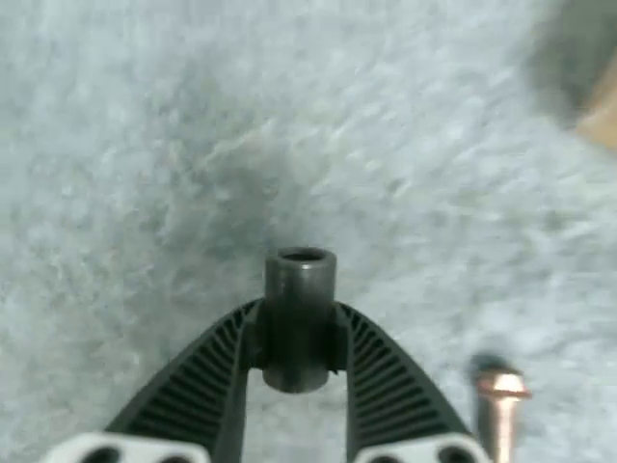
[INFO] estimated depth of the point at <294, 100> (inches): 8.1
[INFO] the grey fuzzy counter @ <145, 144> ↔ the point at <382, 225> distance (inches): 4.8
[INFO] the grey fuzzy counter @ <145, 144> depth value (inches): 8.4
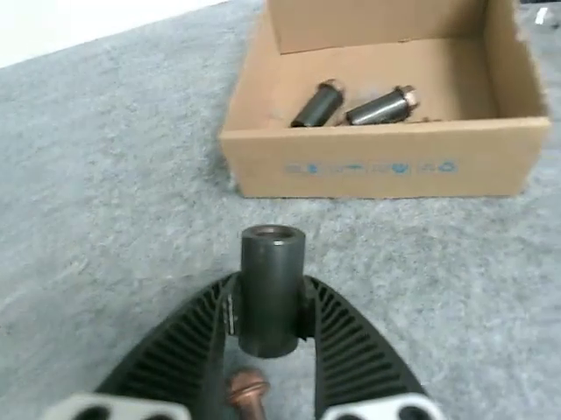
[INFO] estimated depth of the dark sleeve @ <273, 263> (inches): 4.2
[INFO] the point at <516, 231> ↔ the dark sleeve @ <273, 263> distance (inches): 5.5
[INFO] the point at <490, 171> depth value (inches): 7.5
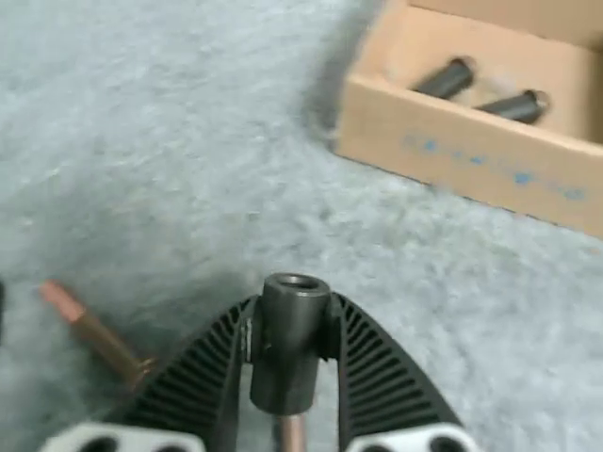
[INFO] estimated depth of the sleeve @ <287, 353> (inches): 4.6
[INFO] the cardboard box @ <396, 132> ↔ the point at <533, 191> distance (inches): 2.6
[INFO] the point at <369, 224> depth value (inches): 8.1
